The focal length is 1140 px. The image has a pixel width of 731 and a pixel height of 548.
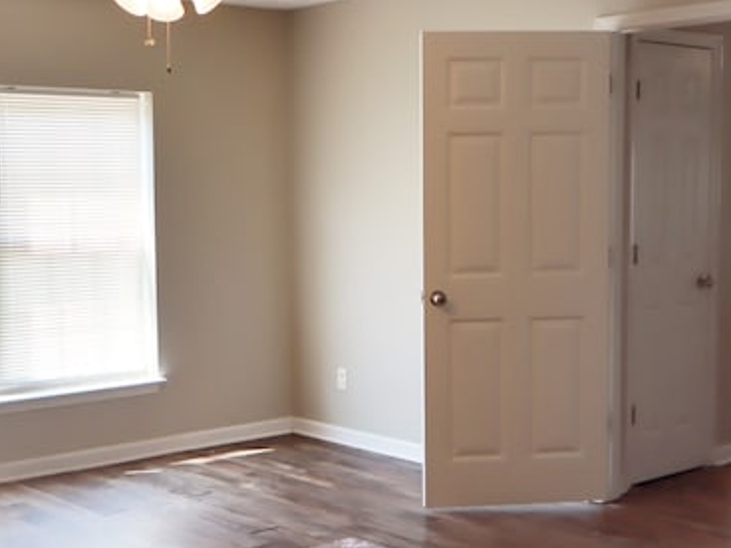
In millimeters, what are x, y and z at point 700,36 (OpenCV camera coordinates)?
(1580, -1125, 5573)

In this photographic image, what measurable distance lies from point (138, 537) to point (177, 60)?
105 inches

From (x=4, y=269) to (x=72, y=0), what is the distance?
1378mm

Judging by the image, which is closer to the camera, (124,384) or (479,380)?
(479,380)

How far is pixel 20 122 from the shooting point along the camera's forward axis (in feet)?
18.1

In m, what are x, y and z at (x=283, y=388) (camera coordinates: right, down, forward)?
(-0.48, 0.67, 6.66)

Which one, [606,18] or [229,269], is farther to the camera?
[229,269]

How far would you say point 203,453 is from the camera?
6.09m

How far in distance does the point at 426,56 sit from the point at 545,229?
35.1 inches

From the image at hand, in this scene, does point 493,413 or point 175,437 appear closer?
point 493,413

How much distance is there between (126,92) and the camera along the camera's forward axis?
231 inches

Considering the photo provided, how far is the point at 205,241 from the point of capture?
6230 millimetres

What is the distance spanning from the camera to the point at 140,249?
19.8 ft

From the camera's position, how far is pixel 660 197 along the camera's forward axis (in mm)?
5420

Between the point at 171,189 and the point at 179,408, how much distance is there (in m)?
1.18

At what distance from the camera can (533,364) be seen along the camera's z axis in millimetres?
5000

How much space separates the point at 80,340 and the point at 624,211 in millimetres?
2764

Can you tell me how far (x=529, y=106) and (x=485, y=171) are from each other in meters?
0.33

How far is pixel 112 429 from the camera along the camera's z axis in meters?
5.89

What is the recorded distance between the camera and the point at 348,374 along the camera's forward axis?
636cm

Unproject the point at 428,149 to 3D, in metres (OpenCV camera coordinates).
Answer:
(0.26, -0.52, 4.86)
